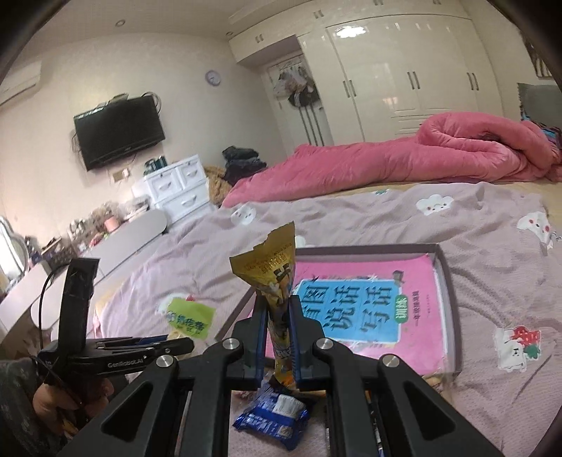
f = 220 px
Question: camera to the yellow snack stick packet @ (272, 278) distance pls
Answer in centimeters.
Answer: 10.2 centimeters from the camera.

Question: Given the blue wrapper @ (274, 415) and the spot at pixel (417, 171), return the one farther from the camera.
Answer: The spot at pixel (417, 171), it's more distant.

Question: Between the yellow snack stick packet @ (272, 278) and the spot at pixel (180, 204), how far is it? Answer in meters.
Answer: I'd say 1.609 meters.

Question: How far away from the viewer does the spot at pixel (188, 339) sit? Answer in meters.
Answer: About 0.205 meters from the camera.

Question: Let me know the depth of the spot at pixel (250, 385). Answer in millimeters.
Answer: Close to 63 millimeters.

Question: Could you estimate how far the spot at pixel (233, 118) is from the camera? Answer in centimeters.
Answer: Looks like 231.7 centimeters.

